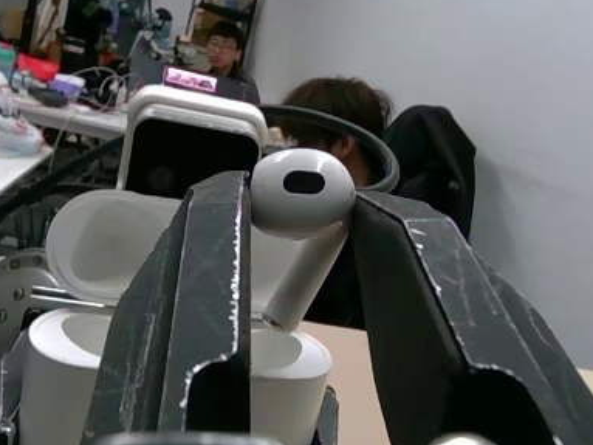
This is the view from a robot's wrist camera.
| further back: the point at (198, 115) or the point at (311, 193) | The point at (198, 115). |
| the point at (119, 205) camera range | 185 millimeters. |
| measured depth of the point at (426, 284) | 70 millimeters. |
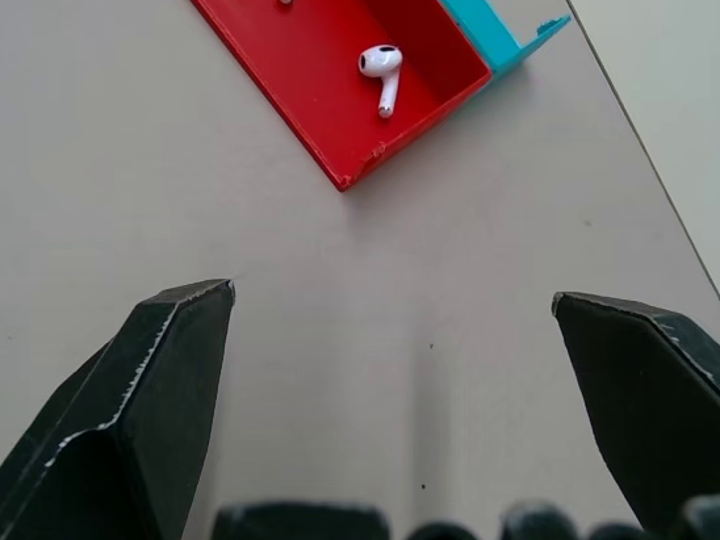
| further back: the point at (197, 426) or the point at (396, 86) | The point at (396, 86). |
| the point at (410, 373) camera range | 188 millimeters. |
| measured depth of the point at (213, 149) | 186 millimeters. |
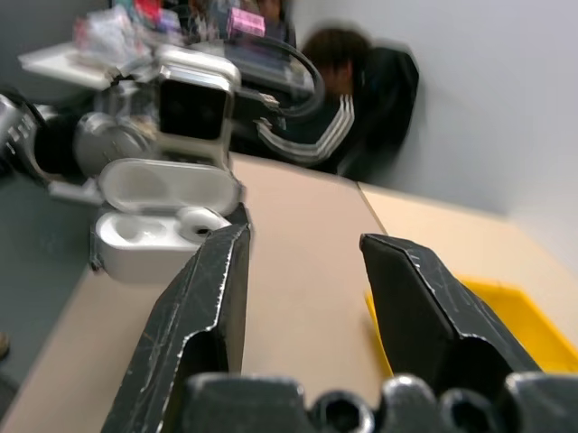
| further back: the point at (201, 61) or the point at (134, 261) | The point at (201, 61). |
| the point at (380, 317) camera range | 88 millimeters. |
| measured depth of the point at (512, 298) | 390 millimeters. |
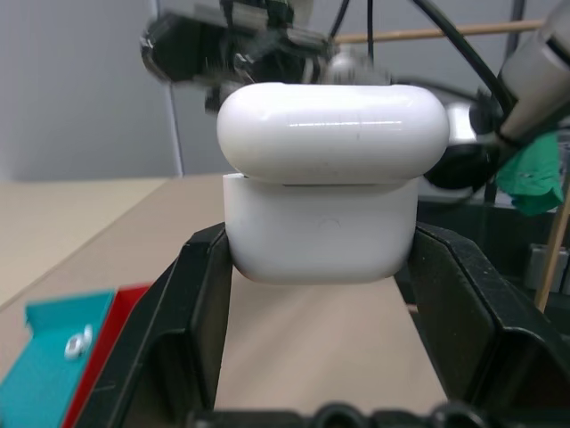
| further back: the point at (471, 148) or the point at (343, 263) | The point at (471, 148). |
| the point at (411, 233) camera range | 88 millimeters. |
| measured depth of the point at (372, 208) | 84 millimeters. |
